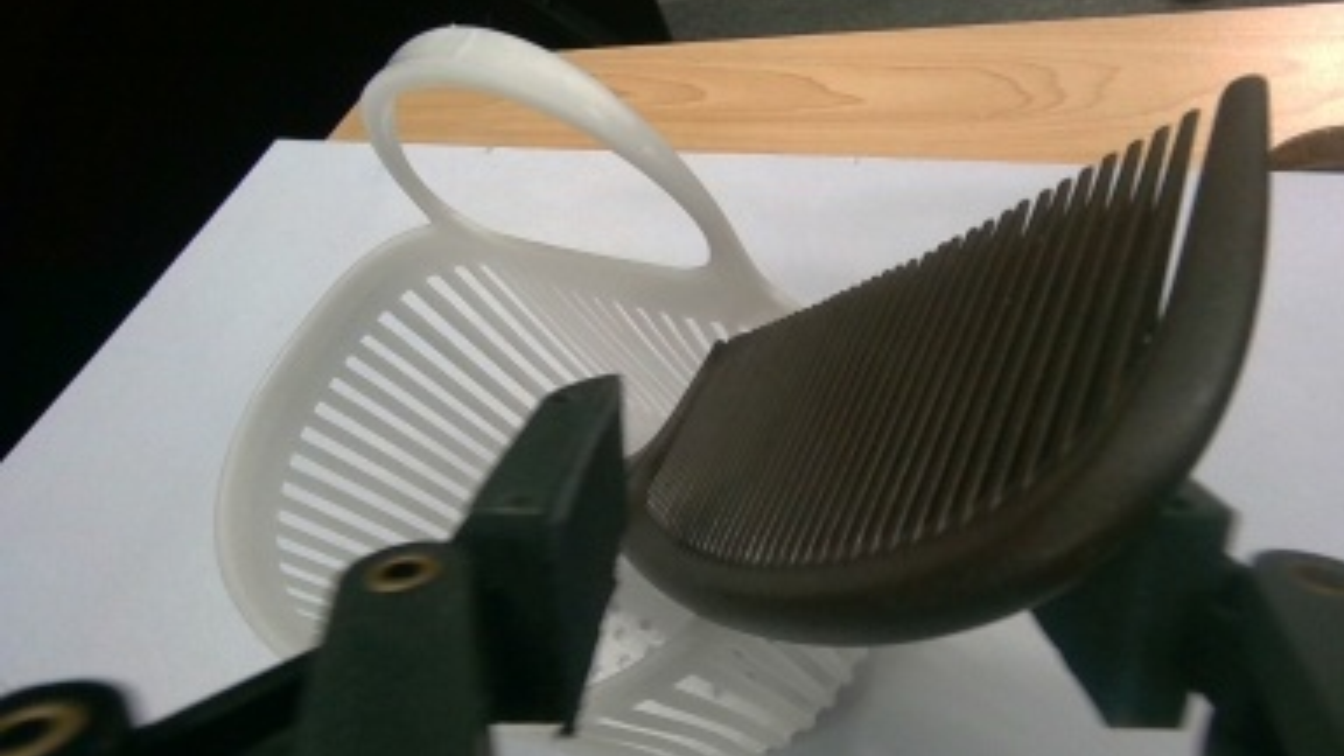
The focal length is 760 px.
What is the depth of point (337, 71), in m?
1.085
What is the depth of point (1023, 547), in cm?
4.8
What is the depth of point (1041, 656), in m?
0.173
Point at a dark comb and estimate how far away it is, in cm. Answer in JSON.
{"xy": [887, 530], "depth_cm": 5.8}
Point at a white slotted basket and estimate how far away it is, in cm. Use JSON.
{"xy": [477, 316], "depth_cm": 20.6}
